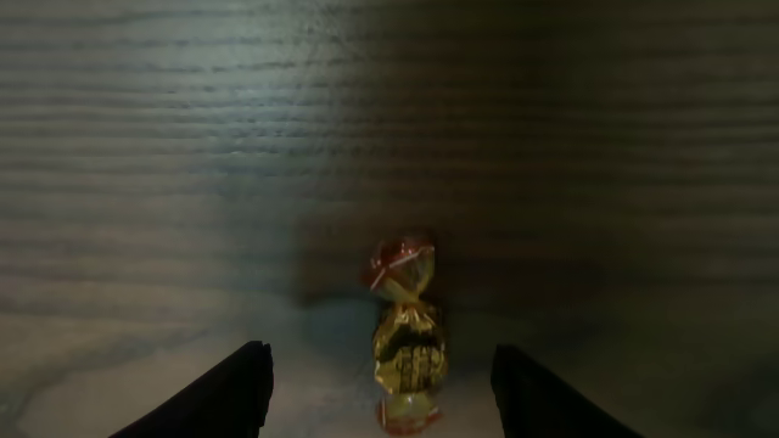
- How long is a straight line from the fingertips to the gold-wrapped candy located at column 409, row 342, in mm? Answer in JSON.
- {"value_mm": 5}
